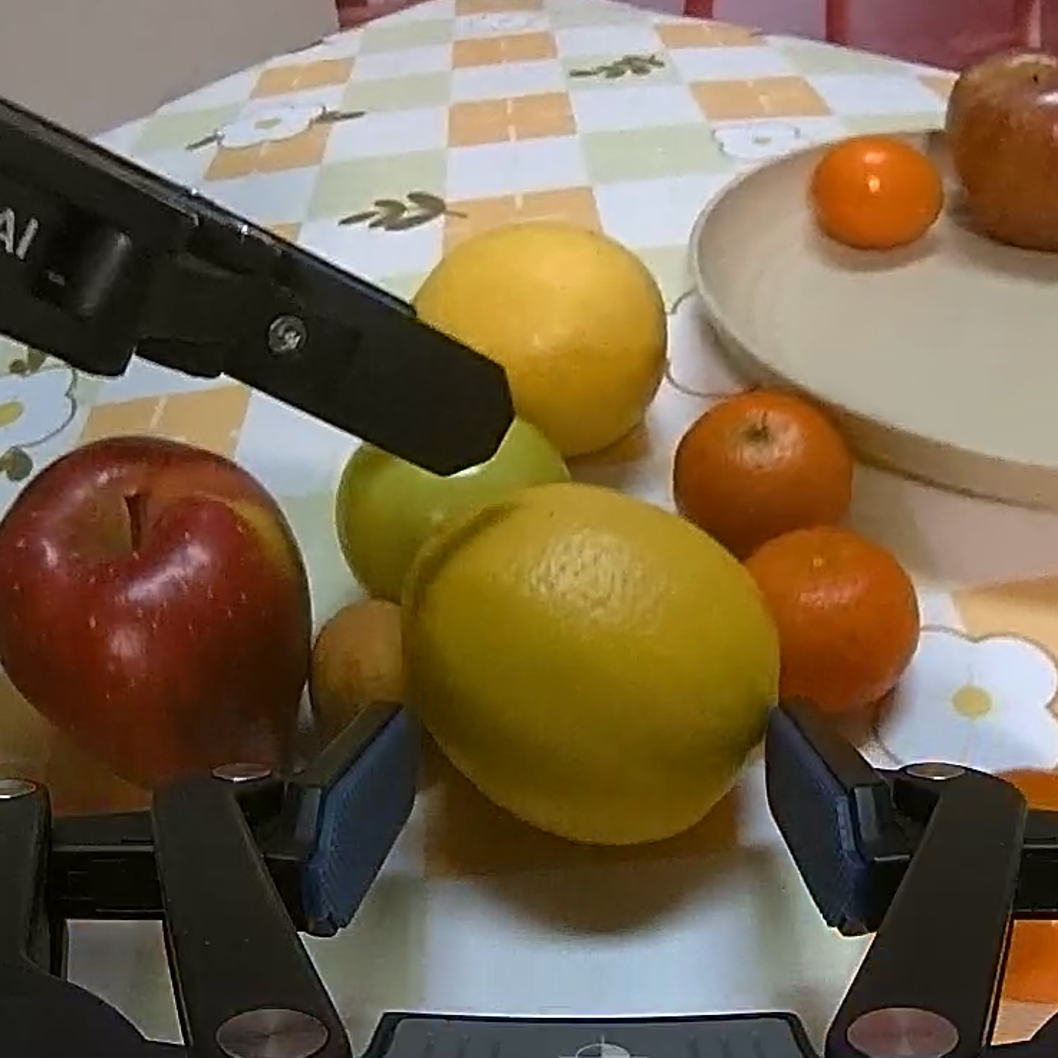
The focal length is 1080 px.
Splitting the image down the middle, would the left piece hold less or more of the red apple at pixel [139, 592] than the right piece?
more
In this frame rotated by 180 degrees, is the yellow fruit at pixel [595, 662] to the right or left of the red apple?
left
